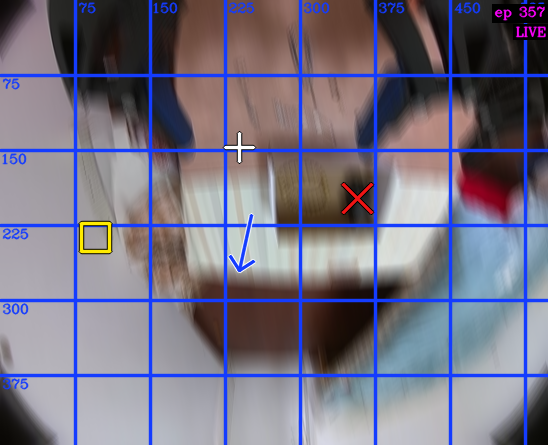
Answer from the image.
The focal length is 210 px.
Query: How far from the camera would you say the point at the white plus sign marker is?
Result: 316 mm
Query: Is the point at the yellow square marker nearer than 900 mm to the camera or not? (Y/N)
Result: Y
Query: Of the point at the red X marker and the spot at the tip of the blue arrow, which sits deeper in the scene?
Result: the spot at the tip of the blue arrow
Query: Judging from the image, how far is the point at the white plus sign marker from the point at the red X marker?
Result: 200 mm
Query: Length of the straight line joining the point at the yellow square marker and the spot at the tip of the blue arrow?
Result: 558 mm
